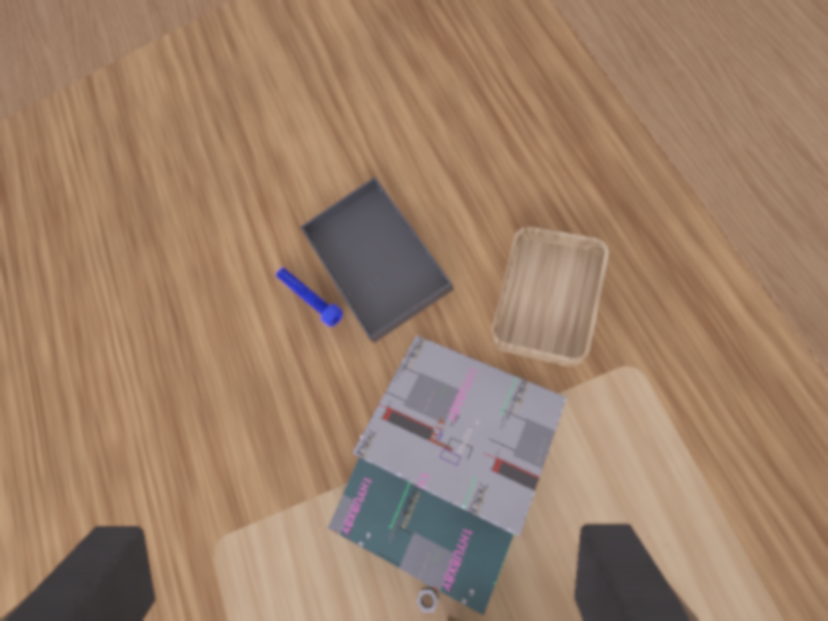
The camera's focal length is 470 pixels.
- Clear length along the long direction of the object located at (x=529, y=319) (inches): 2.6
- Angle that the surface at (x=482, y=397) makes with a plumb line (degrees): 73
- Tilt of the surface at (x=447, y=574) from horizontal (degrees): 0
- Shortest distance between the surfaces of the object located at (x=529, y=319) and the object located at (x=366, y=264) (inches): 1.1
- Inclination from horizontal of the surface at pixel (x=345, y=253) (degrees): 0
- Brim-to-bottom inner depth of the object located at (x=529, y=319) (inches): 0.5
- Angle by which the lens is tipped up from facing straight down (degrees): 18
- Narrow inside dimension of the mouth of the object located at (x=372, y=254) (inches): 2.1
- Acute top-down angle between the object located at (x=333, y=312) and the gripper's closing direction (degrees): 40
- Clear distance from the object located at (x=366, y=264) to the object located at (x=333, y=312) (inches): 0.2
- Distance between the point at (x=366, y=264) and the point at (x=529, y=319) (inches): 4.1
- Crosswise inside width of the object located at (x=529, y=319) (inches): 1.8
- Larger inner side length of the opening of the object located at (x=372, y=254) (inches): 3.3
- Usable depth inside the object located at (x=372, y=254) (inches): 0.4
